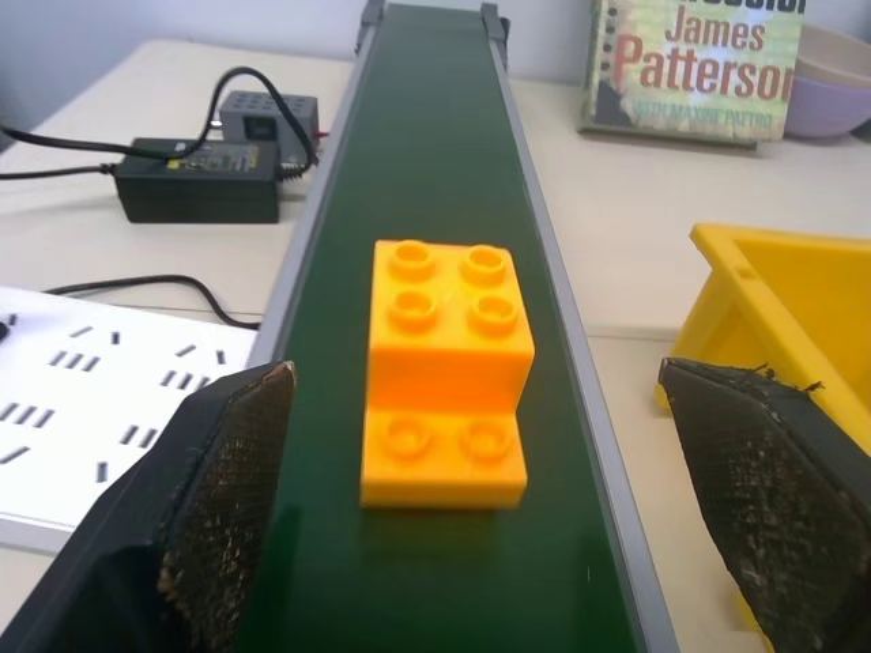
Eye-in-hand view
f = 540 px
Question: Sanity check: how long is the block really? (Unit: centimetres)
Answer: 5.8

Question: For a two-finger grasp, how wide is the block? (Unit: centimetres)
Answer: 3.1

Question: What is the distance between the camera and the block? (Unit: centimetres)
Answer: 10.5

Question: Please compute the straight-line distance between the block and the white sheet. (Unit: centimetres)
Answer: 15.5

